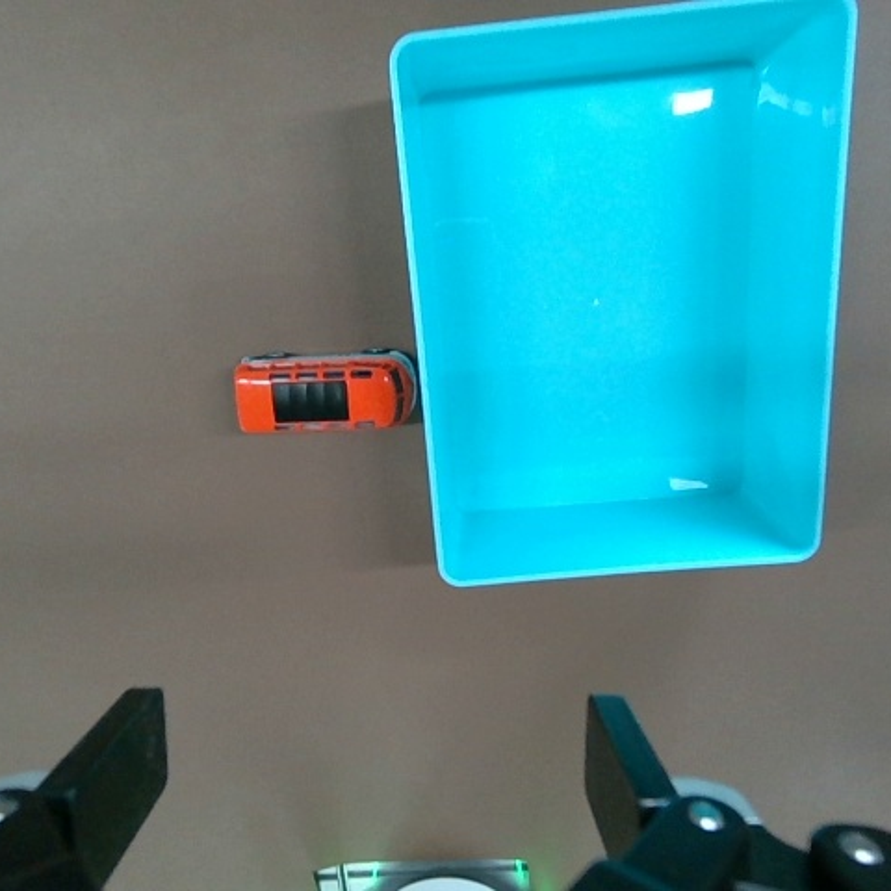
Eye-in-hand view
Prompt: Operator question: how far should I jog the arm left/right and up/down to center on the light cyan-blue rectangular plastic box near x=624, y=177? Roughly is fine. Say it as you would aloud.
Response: right: six inches; up: eight inches

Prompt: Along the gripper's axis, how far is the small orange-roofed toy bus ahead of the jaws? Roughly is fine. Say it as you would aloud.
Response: thirteen inches

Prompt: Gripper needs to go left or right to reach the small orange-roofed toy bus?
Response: left

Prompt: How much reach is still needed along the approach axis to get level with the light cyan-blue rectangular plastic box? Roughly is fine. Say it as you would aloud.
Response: fourteen inches

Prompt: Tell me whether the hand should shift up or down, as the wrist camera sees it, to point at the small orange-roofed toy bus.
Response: up

